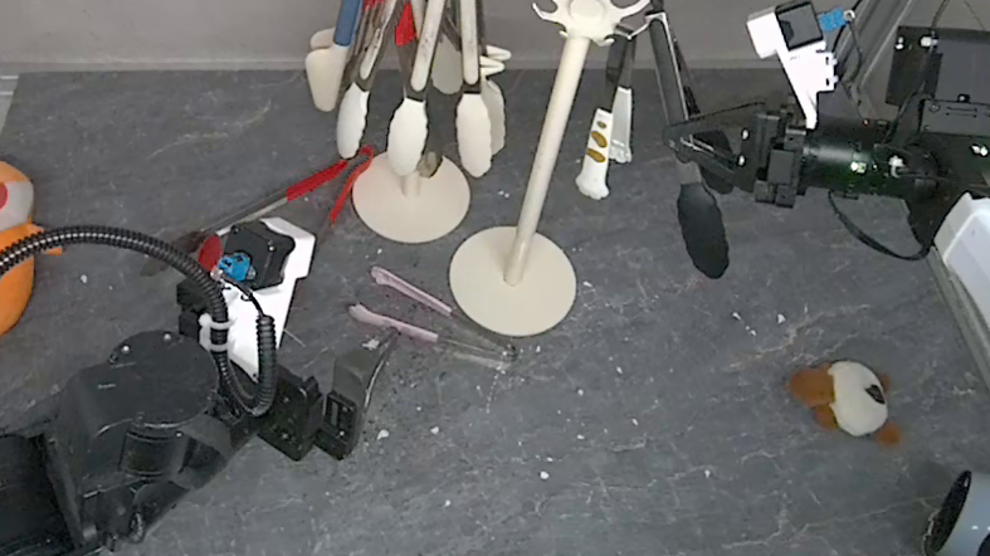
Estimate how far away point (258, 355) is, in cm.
55.4
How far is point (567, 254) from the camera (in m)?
1.046
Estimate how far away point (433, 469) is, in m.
0.891
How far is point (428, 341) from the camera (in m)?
0.975
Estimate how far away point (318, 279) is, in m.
1.028
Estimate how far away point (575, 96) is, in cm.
78.3
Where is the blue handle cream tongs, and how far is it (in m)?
(327, 59), 0.914 m
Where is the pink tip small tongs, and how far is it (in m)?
(469, 342), 0.981 m
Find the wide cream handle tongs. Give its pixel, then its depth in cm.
(472, 108), 87.6 cm
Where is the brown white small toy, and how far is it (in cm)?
(850, 399), 90.3 cm
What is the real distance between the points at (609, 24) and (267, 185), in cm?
52.8
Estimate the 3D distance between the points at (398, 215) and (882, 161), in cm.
54.3
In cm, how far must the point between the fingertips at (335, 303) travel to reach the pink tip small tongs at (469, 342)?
38.2
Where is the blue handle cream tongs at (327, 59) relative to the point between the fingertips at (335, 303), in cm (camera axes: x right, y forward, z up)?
-1.8, 27.7, 19.6
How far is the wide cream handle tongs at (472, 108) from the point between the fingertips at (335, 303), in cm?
30.5
